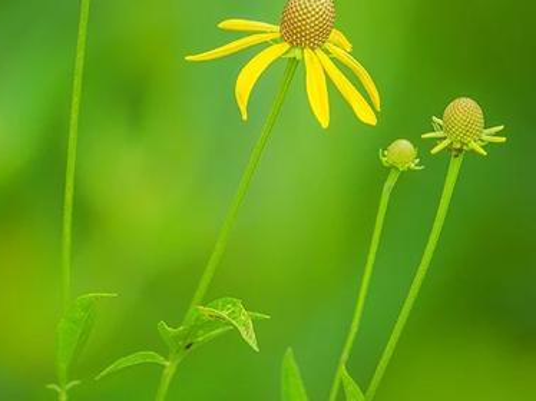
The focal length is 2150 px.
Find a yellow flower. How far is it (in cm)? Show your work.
Location: (305, 46)
Edge pixels: (222, 22), (380, 98)
Size in the image = √((380 - 222)² + (98 - 22)²) = 175 px
Real size ≈ 4.9 cm
Depth = focal length × real size / size in the image = 2150 × 4.9 / 175 = 60.2 cm
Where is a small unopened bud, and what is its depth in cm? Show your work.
Location: (463, 128)
Edge pixels: (422, 135), (500, 131)
Size in the image = √((500 - 422)² + (135 - 131)²) = 78 px
Real size ≈ 2.2 cm
Depth = focal length × real size / size in the image = 2150 × 2.2 / 78 = 60.6 cm
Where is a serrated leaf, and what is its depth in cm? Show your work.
Location: (75, 331)
Edge pixels: (59, 381), (91, 294)
Size in the image = √((91 - 59)² + (381 - 294)²) = 93 px
Real size ≈ 2.6 cm
Depth = focal length × real size / size in the image = 2150 × 2.6 / 93 = 60.1 cm
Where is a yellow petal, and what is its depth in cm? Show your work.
Location: (234, 46)
Edge pixels: (187, 59), (277, 33)
Size in the image = √((277 - 187)² + (59 - 33)²) = 94 px
Real size ≈ 2.6 cm
Depth = focal length × real size / size in the image = 2150 × 2.6 / 94 = 59.5 cm
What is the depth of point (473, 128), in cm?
59.9
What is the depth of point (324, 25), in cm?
60.6
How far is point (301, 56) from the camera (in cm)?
60.1
